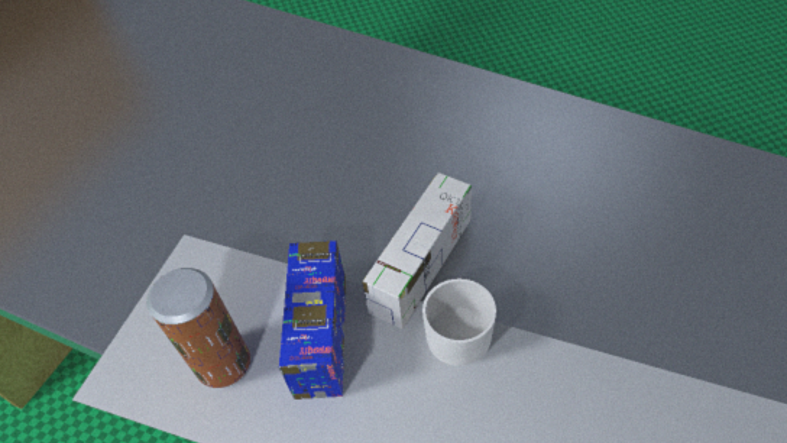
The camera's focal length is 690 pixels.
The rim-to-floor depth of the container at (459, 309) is 1.9 inches.
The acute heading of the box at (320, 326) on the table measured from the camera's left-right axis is 89 degrees.
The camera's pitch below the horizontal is 52 degrees.
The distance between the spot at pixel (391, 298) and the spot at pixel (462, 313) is 3.3 inches.
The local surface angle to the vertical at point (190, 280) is 90 degrees.
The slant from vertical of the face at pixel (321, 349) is 90 degrees.
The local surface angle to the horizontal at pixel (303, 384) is 90 degrees.
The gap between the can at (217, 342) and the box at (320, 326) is 1.7 inches.
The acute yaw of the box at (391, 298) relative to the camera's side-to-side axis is 60 degrees.
